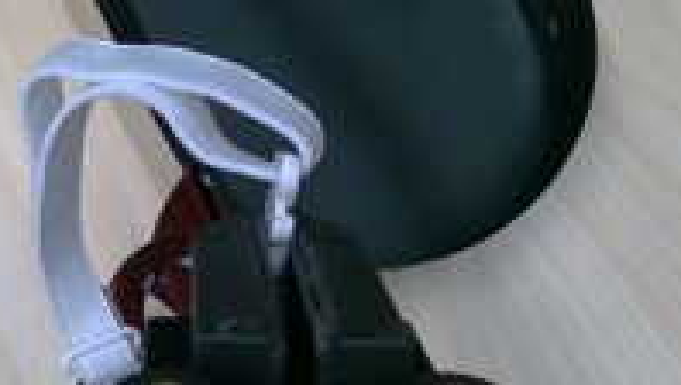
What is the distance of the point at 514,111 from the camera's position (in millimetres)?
301

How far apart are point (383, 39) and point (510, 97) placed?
53 millimetres

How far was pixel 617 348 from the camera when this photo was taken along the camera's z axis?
294mm

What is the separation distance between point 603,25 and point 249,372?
0.274m

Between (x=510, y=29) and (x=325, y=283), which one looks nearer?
(x=325, y=283)

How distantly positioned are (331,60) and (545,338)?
0.428 feet

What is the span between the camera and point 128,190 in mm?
278

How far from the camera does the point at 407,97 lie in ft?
0.972

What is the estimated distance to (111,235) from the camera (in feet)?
0.900

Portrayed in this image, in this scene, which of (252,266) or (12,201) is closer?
(252,266)

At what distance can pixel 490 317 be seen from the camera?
0.289 metres

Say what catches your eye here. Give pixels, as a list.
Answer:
- white strap (63,221)

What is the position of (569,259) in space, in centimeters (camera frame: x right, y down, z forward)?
(8.2, 2.5, 29.7)

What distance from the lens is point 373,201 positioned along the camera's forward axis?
0.948 ft

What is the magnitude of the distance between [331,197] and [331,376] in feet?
0.696

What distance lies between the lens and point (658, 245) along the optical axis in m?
0.302

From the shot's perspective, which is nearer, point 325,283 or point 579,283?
point 325,283

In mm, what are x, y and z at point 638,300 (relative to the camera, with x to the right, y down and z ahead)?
(106, 40, 298)
